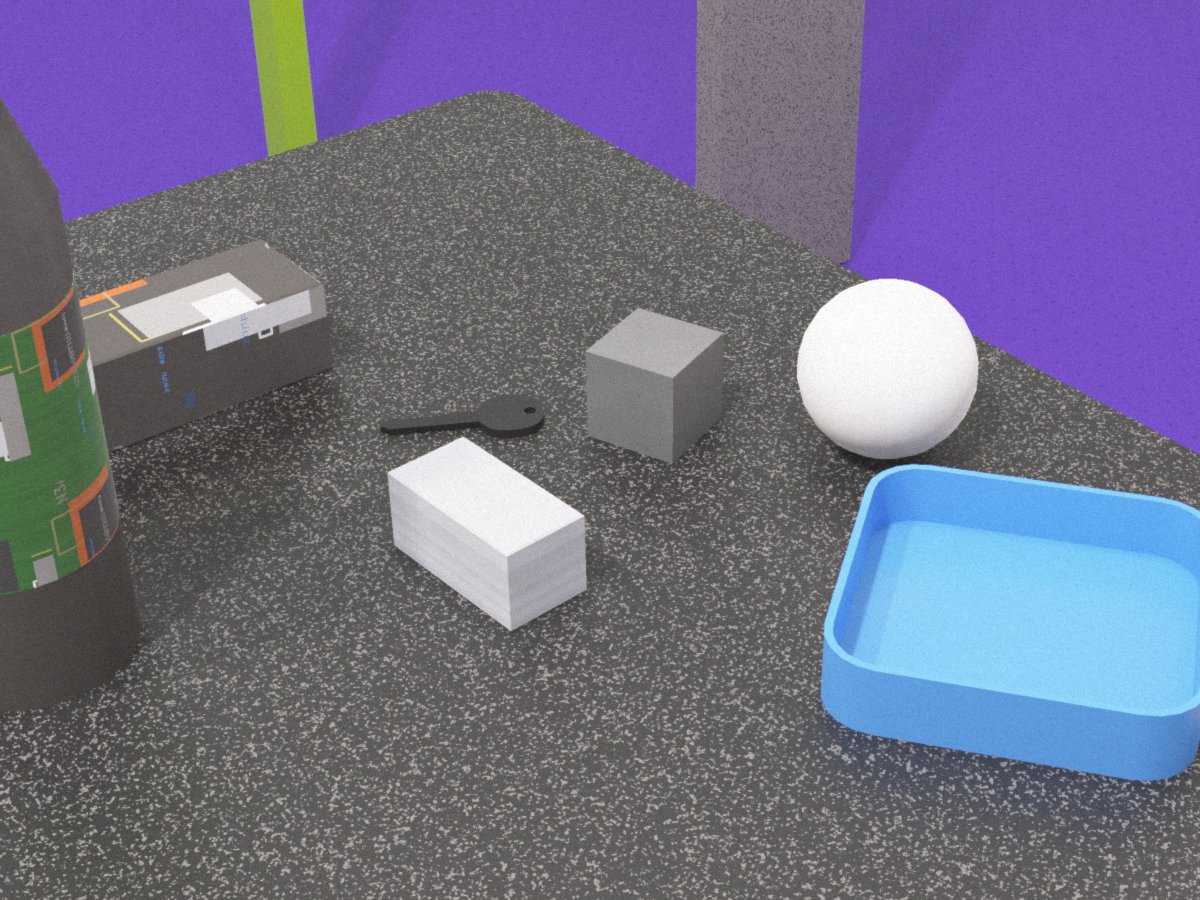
The block located at <488, 532> has a depth from the camera of 560 millimeters.
The camera sees the ball located at <887, 369> at a depth of 599 millimeters.
The distance from the camera to the point at <916, 718> is 520 millimeters.
Checking the point at <716, 66> against the tray located at <1020, 622>, the one with less depth is the tray located at <1020, 622>.
The z-distance from the camera to the point at <763, 268> is 744 millimeters.
